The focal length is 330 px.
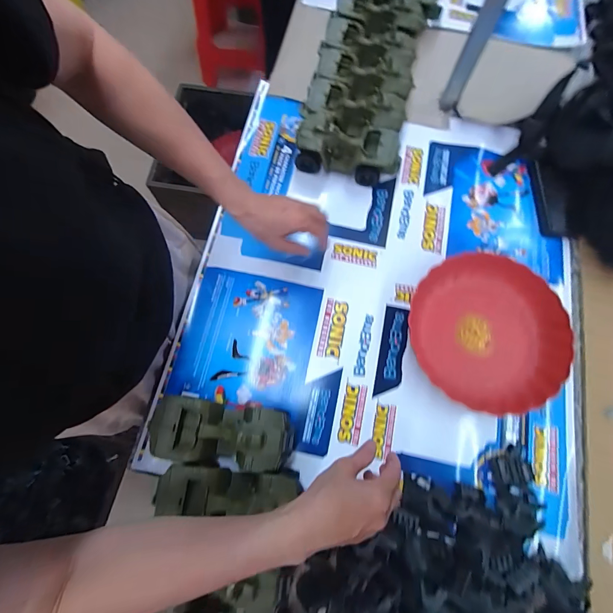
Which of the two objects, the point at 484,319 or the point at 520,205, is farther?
the point at 520,205

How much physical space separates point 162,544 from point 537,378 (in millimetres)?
521

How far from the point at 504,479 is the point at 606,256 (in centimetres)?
41.0

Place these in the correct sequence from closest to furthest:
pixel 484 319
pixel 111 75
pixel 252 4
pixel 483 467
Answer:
pixel 111 75 → pixel 483 467 → pixel 484 319 → pixel 252 4

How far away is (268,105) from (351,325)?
0.472 metres

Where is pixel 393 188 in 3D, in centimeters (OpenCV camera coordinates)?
(16.2, -21.9, 62.2)

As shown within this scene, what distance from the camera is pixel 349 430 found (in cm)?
50.1

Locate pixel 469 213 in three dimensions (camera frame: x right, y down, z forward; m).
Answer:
(0.298, -0.171, 0.612)

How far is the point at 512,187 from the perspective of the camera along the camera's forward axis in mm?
628

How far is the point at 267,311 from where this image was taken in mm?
549

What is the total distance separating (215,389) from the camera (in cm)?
51.2

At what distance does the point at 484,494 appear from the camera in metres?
0.468

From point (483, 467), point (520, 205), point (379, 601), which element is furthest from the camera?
point (520, 205)

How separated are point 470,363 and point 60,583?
20.98 inches

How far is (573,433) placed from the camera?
1.650 feet

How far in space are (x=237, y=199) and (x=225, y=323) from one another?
0.707ft

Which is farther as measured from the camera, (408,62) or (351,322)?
(408,62)

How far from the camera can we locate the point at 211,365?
0.524 metres

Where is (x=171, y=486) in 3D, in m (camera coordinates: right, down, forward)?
(-0.167, 0.223, 0.416)

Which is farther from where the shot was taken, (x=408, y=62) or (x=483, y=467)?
(x=408, y=62)

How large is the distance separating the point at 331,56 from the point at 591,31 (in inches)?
24.52

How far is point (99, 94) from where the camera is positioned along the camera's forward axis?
309 millimetres

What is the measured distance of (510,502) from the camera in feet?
1.493
